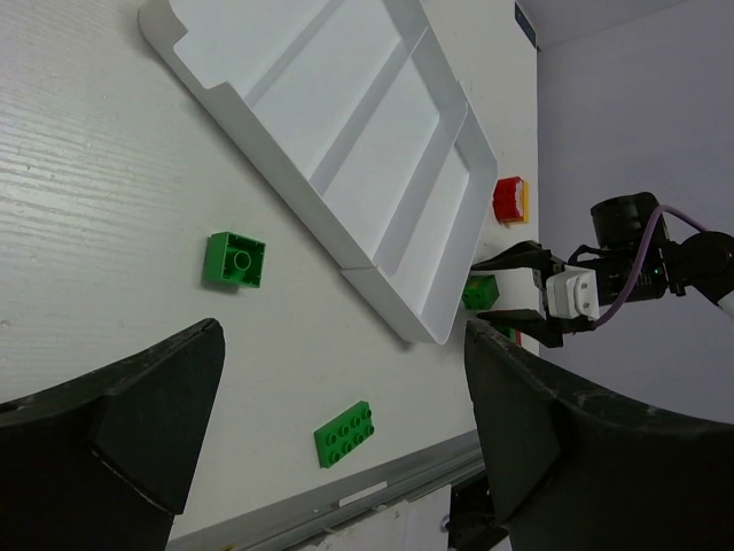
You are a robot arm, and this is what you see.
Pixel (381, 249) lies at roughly 43 centimetres from the camera.
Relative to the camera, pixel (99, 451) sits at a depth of 8 centimetres.
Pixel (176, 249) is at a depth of 28 centimetres.
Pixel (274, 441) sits 34 centimetres from the camera.
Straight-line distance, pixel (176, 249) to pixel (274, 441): 16 centimetres.
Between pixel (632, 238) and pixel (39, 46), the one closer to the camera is pixel (39, 46).
